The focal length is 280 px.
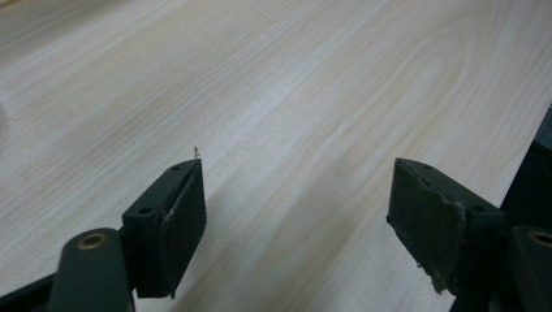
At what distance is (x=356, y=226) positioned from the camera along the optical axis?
0.392 feet

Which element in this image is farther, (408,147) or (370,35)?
(370,35)

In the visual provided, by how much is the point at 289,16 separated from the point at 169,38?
0.221ft

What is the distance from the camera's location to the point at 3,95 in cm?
12.3

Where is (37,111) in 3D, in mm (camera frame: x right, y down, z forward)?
(-104, -20, 122)

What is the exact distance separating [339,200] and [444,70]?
0.337 ft

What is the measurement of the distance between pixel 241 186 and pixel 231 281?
0.04 meters

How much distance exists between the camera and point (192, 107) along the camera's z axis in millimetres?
132

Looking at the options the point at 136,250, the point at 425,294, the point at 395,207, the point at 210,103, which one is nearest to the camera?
the point at 136,250

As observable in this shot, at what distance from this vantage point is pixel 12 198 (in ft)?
0.35

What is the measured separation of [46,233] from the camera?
105 millimetres

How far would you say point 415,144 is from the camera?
0.454 feet

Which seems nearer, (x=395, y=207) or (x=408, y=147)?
(x=395, y=207)

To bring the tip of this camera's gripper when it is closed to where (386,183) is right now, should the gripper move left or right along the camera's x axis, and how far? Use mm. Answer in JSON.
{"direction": "right", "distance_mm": 40}

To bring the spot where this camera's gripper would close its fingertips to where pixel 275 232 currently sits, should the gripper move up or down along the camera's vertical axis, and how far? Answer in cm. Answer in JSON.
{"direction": "down", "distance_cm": 2.3}

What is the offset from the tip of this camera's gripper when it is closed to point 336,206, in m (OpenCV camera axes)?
(0.016, 0.014, 0.009)

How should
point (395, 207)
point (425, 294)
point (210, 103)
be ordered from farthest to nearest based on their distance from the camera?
point (210, 103) → point (425, 294) → point (395, 207)

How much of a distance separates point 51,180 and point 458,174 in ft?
0.59

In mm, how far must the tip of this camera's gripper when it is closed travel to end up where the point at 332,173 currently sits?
21

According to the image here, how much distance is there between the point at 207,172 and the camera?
0.12m

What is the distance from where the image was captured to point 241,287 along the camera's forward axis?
0.347 feet

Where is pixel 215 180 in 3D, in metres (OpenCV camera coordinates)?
(-0.026, 0.010, 0.120)

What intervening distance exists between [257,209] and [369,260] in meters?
0.05

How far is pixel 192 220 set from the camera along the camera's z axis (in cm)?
8.3

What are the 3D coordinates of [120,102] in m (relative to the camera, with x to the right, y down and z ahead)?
(-0.071, -0.025, 0.129)

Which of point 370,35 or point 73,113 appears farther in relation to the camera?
point 370,35

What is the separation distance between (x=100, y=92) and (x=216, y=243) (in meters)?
0.09
